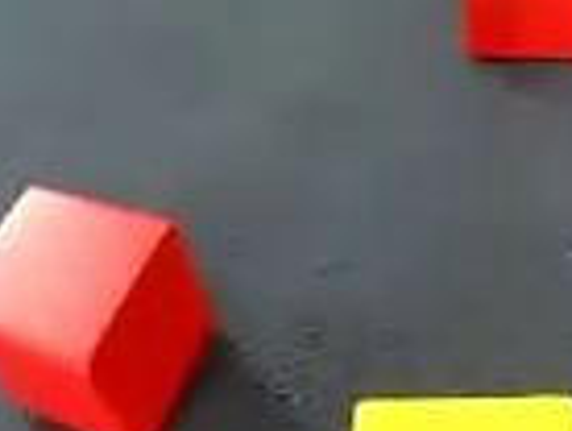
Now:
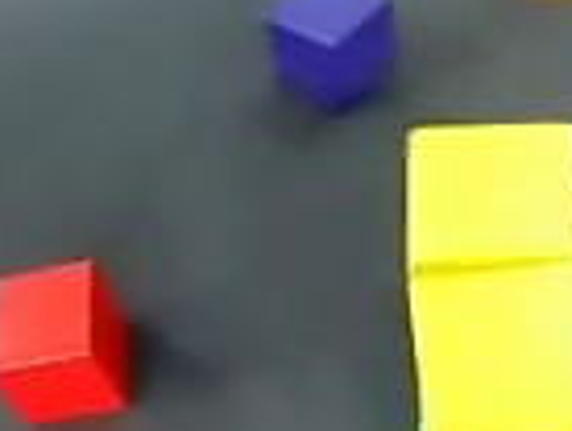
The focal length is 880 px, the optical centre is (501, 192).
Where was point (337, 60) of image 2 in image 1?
out of view
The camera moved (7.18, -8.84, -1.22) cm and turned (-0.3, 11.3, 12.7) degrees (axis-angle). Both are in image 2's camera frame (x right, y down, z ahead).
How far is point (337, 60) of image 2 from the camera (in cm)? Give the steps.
Match in image 1: out of view, so can't triangulate
Depth ≈ 27.2 cm
